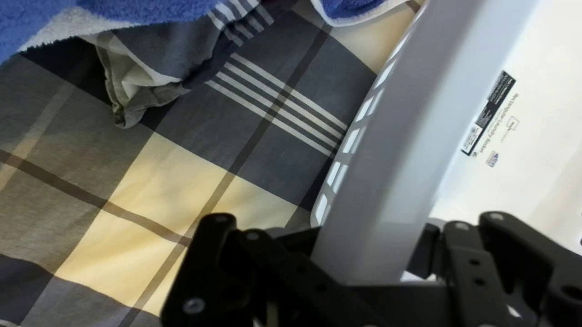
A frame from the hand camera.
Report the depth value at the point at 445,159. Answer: roughly 0.108 m
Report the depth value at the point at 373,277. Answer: roughly 0.114 m
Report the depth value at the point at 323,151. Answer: roughly 0.341 m
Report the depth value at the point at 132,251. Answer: roughly 0.318 m
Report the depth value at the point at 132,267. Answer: roughly 0.320 m
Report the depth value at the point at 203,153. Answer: roughly 0.317 m
